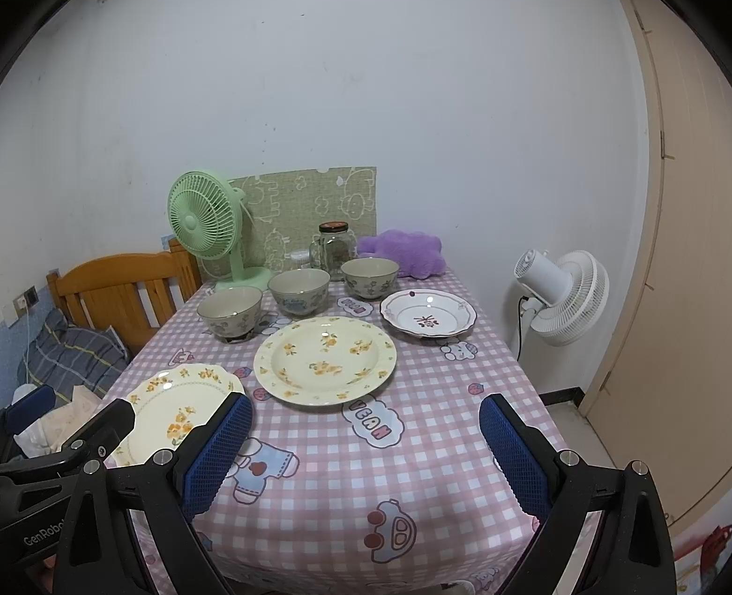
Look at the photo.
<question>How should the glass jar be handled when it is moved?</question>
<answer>Grip its body gently, keeping it upright.</answer>
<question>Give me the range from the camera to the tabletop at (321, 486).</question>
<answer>247 mm</answer>
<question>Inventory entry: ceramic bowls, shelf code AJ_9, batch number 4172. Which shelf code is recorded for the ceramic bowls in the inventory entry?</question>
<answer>Shelf code AJ_9</answer>
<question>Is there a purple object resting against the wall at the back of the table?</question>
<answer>Yes, a purple, rounded object is at the back of the table.</answer>
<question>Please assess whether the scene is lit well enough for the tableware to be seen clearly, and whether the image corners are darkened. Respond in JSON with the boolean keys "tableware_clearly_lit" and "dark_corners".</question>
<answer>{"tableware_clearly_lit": true, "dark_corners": true}</answer>
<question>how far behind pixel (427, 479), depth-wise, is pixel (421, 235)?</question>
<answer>478 mm</answer>
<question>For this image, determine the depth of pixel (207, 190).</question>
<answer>502 mm</answer>
